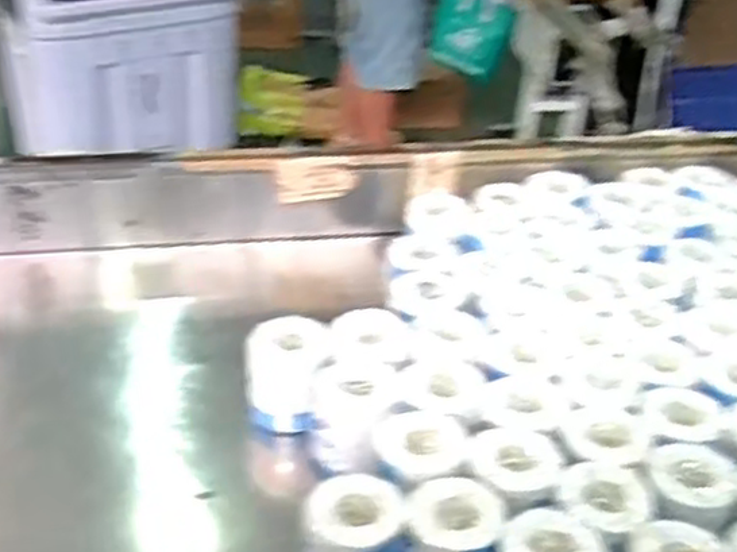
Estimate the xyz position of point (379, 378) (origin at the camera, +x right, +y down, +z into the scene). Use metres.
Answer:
(0.014, 0.120, 1.093)

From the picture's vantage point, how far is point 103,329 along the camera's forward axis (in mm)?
1544

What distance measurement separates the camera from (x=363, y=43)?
2.752 m

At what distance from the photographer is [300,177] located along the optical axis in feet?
4.813

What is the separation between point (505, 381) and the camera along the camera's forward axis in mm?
1095

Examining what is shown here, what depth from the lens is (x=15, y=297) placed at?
1.510m

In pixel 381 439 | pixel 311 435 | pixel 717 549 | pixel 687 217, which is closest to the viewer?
pixel 717 549

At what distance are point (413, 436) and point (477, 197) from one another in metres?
0.590

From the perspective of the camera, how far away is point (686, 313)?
1.218 meters

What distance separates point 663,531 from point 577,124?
1.849 meters

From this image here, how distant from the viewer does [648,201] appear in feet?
4.781

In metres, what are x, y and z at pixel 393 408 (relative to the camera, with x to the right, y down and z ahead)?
(0.028, 0.150, 1.052)

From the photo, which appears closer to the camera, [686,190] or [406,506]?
[406,506]

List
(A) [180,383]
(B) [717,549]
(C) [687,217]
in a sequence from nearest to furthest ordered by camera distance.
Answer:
(B) [717,549] < (C) [687,217] < (A) [180,383]

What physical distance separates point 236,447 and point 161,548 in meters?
0.204

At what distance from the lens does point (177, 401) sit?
157.9cm

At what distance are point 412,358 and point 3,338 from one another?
2.438 ft

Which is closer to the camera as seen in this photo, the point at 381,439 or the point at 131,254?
the point at 381,439

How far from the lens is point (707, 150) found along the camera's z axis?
1.567m

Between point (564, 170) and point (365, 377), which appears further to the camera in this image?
point (564, 170)

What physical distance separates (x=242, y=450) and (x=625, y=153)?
2.678 ft

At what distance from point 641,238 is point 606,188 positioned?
15.5 cm

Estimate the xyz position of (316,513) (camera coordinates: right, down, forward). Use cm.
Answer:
(-5.1, 23.1, 90.5)
